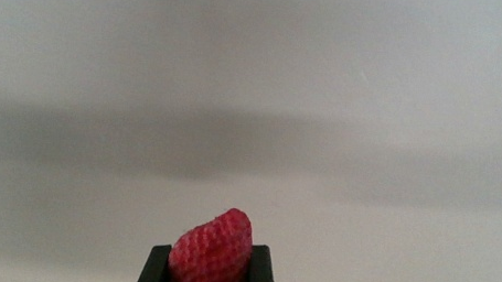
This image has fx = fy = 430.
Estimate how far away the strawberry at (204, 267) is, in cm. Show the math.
Real span ≈ 2.6 cm
Endpoints: (169, 267), (247, 267)
Apparent span = 247 - 169 = 78 px
Distance from the camera = focal length * real span / apparent span = 430 * 2.6 / 78 = 14.3 cm
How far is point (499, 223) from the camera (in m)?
0.233
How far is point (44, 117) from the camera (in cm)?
23.2
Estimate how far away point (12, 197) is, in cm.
26.4
